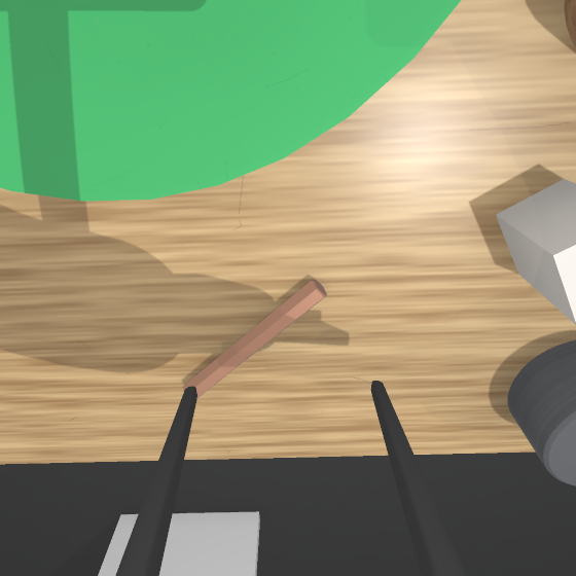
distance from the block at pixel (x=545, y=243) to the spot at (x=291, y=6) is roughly 10 cm
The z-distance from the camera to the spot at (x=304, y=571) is 194 cm.
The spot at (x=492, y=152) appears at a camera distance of 14 cm.
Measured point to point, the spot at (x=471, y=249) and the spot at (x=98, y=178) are 14 cm apart.
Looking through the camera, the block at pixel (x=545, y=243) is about 12 cm away.
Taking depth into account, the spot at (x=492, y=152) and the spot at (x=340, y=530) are 199 cm apart.
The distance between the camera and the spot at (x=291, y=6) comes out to 11 cm.
